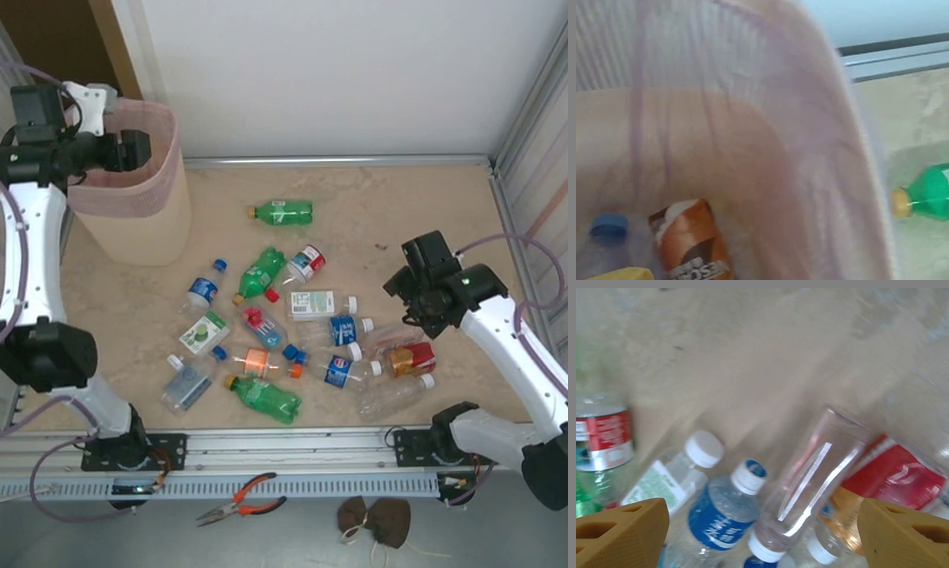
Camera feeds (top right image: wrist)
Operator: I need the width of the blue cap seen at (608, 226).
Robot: 33 millimeters
